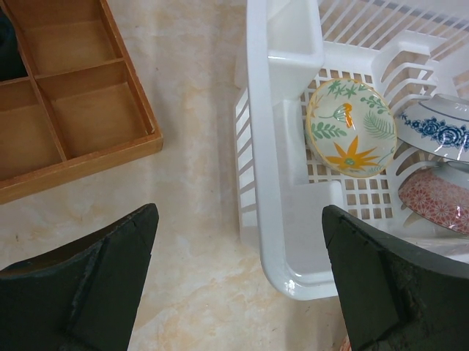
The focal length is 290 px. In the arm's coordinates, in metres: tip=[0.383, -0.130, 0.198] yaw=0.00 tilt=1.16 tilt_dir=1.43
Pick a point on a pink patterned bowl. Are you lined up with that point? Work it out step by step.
Pink patterned bowl: pixel (435, 193)
Going straight down, the gripper lands at: (194, 234)
Error right in the picture: about 0.265 m
Error up in the picture: about 0.045 m
Picture right, in the arm's axes = (cos(yaw), sin(yaw)) = (cos(0.00), sin(0.00)) = (1.000, 0.000)
Picture up, in the arm's axes = (-sin(yaw), cos(yaw)) = (0.000, 1.000)
Move = error right * picture right + error up * picture up = 0.265 * (1.000, 0.000) + 0.045 * (0.000, 1.000) = (0.265, 0.045) m
New position = tip + move = (0.383, -0.130) + (0.265, 0.045) = (0.648, -0.085) m
Distance to move = sqrt(0.265^2 + 0.045^2) = 0.269 m
Lined up (within 0.02 m)? 0.269 >= 0.02, so no
